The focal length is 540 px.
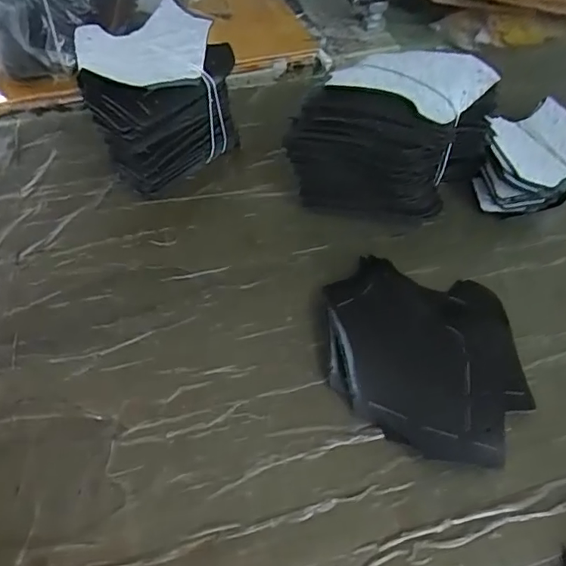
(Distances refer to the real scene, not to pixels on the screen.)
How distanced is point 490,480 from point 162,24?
1.364 feet

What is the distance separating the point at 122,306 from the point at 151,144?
0.127m

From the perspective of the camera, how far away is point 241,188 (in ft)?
1.533

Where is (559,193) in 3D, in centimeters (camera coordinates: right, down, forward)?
(22.4, -7.2, 43.9)

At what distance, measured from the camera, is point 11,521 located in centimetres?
28.6

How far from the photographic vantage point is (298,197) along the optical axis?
0.453 m

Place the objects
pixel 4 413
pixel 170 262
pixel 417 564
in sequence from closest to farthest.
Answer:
1. pixel 417 564
2. pixel 4 413
3. pixel 170 262

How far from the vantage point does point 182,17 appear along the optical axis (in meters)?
0.454

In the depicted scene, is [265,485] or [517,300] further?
[517,300]

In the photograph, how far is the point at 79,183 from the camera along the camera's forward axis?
1.515 ft

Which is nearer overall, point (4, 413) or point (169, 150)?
point (4, 413)

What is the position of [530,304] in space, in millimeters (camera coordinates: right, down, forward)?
(181, 16, 396)

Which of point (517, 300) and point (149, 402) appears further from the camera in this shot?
point (517, 300)

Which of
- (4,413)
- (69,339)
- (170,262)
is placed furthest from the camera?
(170,262)

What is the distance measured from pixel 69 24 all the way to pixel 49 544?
0.481 meters

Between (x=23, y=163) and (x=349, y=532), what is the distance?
1.353 ft

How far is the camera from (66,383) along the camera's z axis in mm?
342

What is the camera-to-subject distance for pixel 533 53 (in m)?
0.629

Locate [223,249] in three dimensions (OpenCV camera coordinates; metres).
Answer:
(-0.046, -0.026, 0.420)

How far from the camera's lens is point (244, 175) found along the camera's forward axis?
475 mm

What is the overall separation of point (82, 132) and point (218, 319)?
257mm

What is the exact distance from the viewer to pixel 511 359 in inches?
14.20

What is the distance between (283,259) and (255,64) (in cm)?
30.5
